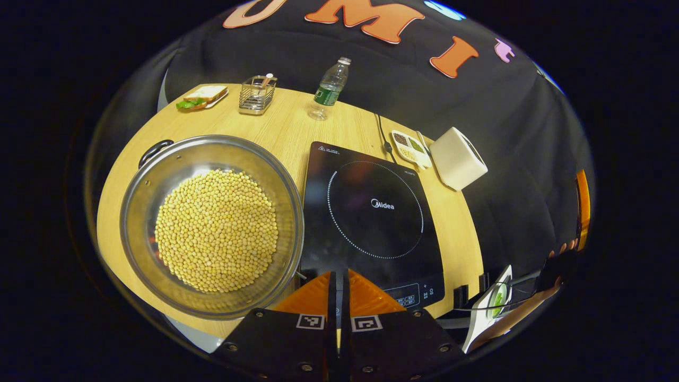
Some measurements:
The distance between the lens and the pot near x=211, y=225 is 18.0 cm.
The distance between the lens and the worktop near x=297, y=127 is 36.1 cm.
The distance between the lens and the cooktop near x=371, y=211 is 24.8 cm.
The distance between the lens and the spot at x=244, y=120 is 30.9 cm.
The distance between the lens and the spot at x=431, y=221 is 28.5 cm.
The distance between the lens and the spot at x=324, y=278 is 12.2 cm.
